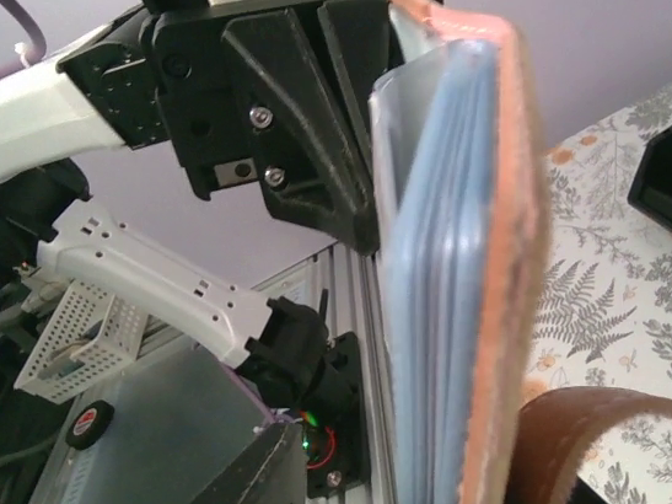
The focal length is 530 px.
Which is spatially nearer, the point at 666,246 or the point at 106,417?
the point at 666,246

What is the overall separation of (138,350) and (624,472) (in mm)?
812

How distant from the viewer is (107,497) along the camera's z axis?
0.72 meters

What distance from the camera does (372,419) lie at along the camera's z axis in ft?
1.81

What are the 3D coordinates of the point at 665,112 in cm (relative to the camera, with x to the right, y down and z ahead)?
(40.6, -17.2, 61.1)

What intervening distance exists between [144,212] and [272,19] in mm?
690

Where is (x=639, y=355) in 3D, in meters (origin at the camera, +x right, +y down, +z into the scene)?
(0.261, 0.089, 0.427)

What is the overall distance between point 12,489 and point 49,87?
1.94m

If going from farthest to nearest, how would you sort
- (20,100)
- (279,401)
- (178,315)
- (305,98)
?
(279,401) → (178,315) → (20,100) → (305,98)

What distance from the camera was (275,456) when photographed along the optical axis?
0.254ft

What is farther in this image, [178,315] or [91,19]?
[91,19]

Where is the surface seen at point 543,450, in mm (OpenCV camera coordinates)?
(28, 26, 67)

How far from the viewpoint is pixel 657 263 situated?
476 mm

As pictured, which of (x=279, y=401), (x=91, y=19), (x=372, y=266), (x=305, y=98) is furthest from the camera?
(x=372, y=266)

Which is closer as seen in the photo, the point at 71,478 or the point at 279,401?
the point at 279,401

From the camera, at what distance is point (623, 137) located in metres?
0.62

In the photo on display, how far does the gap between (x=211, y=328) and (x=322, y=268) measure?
1.150 ft

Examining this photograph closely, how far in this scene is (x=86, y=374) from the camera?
3.084 ft

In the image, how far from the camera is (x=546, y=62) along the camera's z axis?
2.191 feet

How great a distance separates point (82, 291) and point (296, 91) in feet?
3.81

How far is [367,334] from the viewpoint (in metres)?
0.65

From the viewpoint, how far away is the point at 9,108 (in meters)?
0.34

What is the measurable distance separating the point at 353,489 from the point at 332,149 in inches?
17.82
